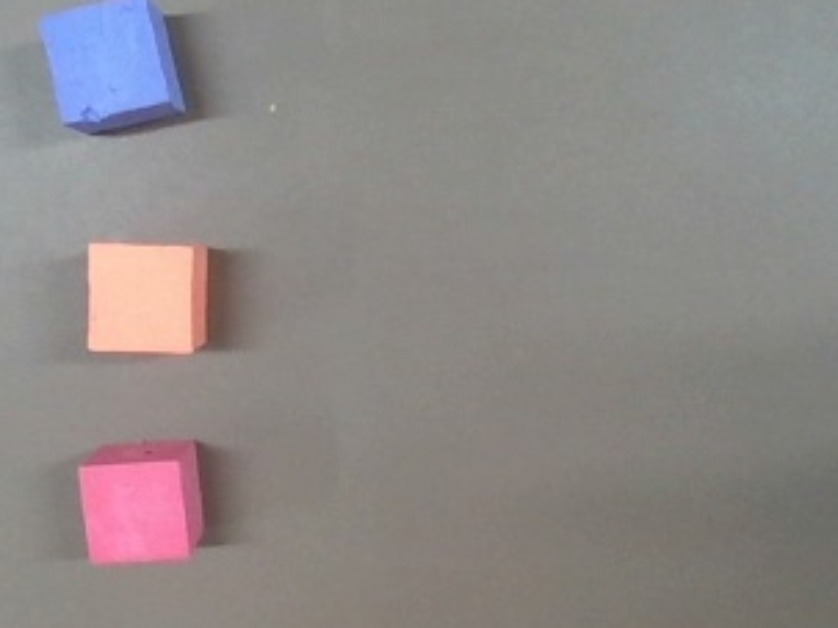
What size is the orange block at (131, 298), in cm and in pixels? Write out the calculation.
Physical size ~ 6.4 cm
Endpoints: (89, 298), (206, 298)
Size in the image = 206 - 89 = 117 px
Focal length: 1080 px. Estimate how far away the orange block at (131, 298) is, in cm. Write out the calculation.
Distance = focal length * physical size / size in the image = 1080 * 6.4 / 117 = 59.1 cm
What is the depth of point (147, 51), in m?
0.580
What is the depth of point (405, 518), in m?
0.674
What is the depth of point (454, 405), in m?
0.661
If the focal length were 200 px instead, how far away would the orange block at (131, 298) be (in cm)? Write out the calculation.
Distance = focal length * physical size / size in the image = 200 * 6.4 / 117 = 10.9 cm
